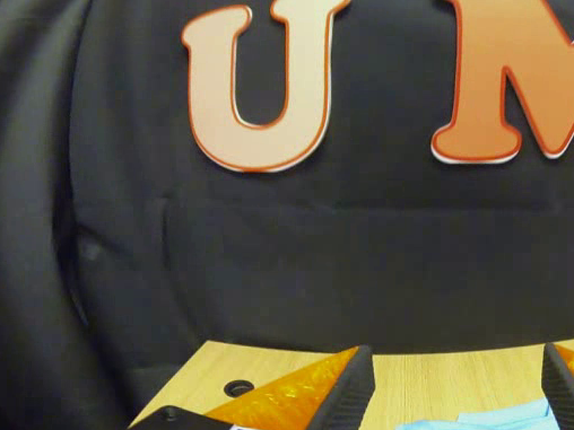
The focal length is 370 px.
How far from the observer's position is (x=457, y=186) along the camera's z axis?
0.44m

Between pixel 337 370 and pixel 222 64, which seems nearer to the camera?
pixel 337 370

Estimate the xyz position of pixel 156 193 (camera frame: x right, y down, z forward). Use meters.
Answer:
(-0.264, -0.041, 0.681)

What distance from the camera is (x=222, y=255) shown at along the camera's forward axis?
64.8cm

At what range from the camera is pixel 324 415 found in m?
0.10

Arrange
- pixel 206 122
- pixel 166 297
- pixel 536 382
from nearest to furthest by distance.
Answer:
pixel 536 382 → pixel 206 122 → pixel 166 297

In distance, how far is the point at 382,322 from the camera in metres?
0.57

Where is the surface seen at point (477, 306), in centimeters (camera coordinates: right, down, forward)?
(28.6, 17.1, 49.5)

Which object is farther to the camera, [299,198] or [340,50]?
[299,198]

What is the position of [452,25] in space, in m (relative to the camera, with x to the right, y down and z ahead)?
(0.186, -0.281, 0.370)

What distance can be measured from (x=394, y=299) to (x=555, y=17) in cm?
53.4

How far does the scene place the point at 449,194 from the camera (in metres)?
0.45

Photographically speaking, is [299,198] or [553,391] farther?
[299,198]

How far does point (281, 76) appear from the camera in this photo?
1.642ft

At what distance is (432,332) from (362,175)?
1.054 feet

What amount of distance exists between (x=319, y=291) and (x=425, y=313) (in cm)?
17.8

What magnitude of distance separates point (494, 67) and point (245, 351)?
0.71 meters

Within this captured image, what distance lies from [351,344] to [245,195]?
1.124ft

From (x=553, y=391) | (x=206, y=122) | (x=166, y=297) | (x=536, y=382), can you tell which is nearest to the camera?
(x=553, y=391)

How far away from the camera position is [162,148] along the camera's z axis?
2.124 feet

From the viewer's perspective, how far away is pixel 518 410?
36.3cm

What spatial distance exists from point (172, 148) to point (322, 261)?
35.1cm

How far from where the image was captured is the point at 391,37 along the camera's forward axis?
1.348 feet
